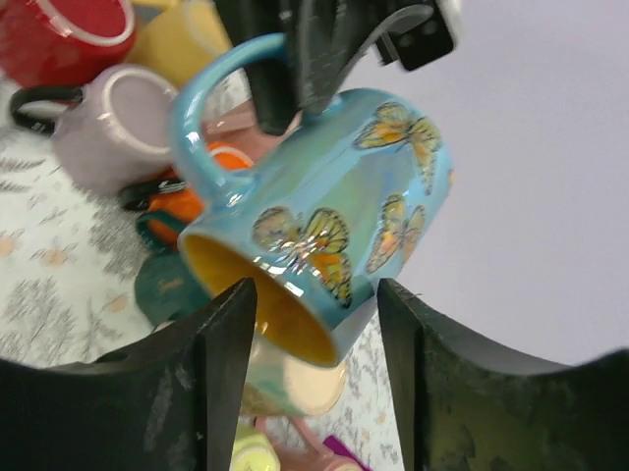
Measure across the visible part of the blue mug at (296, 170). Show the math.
True span ≈ 10.9 cm
Opposite edges: (219, 292), (348, 90)
Span in pixels = √((348 - 219)² + (292 - 90)²) = 240 px
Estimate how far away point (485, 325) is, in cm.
58.0
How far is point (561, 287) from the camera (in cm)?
51.1
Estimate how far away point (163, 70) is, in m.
0.354
